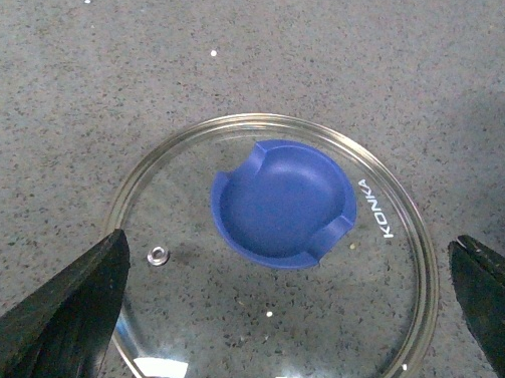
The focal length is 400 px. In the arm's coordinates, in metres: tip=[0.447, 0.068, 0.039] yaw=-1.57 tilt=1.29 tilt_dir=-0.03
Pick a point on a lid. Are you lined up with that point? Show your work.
Lid: at (214, 323)
Spot straight below the gripper: (242, 367)
Error right in the image ~ -0.013 m
Error up in the image ~ 0.017 m
Image right, in the arm's axes = (cos(yaw), sin(yaw)) = (cos(-1.57), sin(-1.57)) = (0.001, -1.000)
Image up, in the arm's axes = (-sin(yaw), cos(yaw)) = (1.000, 0.001)
Move = error right * image right + error up * image up = -0.013 * (0.001, -1.000) + 0.017 * (1.000, 0.001) = (0.017, 0.013) m
Goal = tip + move = (0.447, 0.068) + (0.017, 0.013) = (0.464, 0.081) m
Distance to move = sqrt(0.017**2 + 0.013**2) = 0.021 m
Lined up (within 0.02 m)? 0.021 >= 0.02, so no
